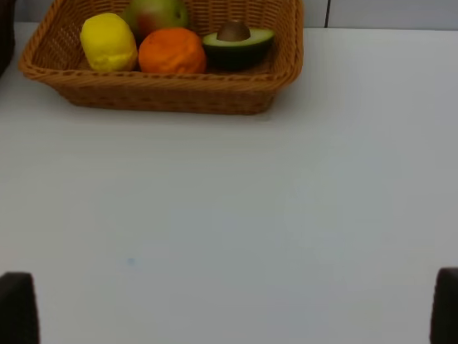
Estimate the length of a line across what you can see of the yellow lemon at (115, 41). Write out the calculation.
Actual size ≈ 5.7 cm
Opposite edges: (83, 48), (133, 38)
Size in the image = √((133 − 83)² + (48 − 38)²) = 51 px
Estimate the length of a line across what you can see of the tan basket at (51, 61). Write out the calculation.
Actual size ≈ 29.4 cm
Opposite edges: (28, 44), (302, 50)
Size in the image = √((302 − 28)² + (50 − 44)²) = 274 px
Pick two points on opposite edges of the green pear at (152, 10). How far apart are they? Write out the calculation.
Actual size ≈ 7.3 cm
Opposite edges: (124, 19), (183, 2)
Size in the image = √((183 − 124)² + (19 − 2)²) = 61 px
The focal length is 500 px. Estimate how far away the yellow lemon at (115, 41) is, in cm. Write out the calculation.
Distance = focal length × actual size ÷ size in the image = 500 × 5.7 ÷ 51 = 55.9 cm
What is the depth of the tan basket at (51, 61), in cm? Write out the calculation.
Distance = focal length × actual size ÷ size in the image = 500 × 29.4 ÷ 274 = 53.6 cm
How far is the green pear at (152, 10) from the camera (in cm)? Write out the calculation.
Distance = focal length × actual size ÷ size in the image = 500 × 7.3 ÷ 61 = 59.8 cm
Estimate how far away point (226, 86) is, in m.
0.50
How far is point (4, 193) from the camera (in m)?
0.50
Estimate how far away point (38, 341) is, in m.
0.12
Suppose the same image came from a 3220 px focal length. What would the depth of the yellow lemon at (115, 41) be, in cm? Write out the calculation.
Distance = focal length × actual size ÷ size in the image = 3220 × 5.7 ÷ 51 = 359.9 cm
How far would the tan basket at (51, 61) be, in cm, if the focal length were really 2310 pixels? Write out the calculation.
Distance = focal length × actual size ÷ size in the image = 2310 × 29.4 ÷ 274 = 247.9 cm
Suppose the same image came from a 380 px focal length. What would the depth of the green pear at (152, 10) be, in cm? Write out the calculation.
Distance = focal length × actual size ÷ size in the image = 380 × 7.3 ÷ 61 = 45.5 cm
